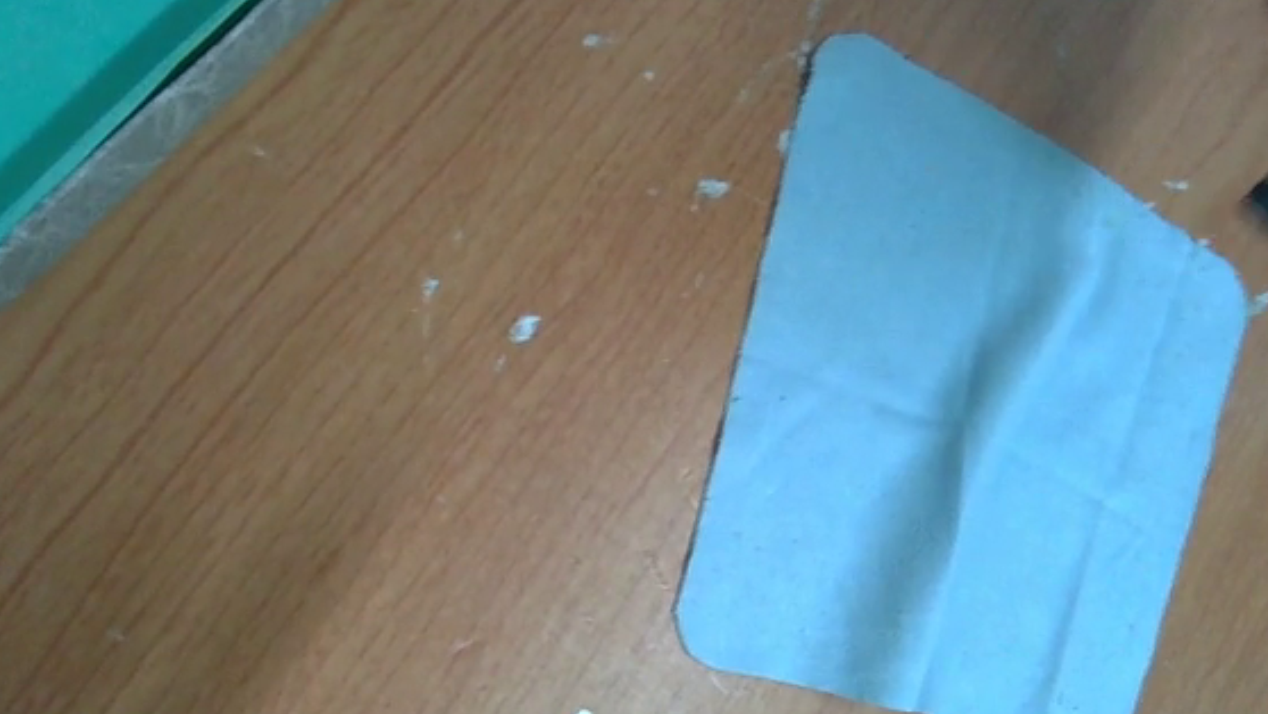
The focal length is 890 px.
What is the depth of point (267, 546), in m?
0.15
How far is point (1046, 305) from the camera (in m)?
0.20
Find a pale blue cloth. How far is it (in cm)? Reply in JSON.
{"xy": [989, 351], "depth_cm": 19.8}
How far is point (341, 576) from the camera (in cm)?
15.0
